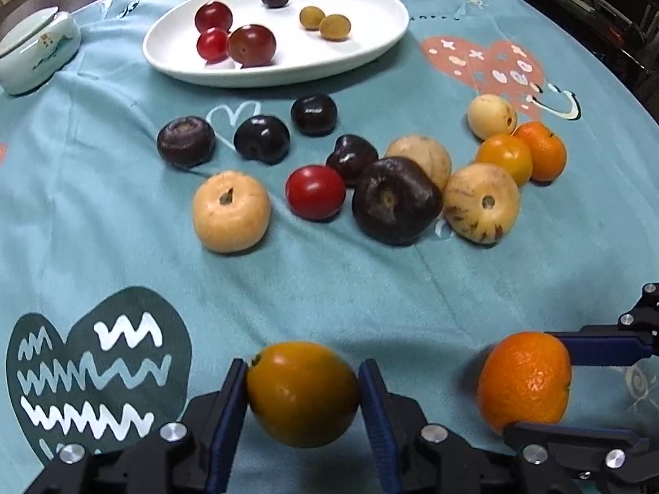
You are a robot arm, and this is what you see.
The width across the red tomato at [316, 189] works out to 1.3 inches.
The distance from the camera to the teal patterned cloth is 6.9 inches.
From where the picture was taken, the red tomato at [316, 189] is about 7.1 inches away.
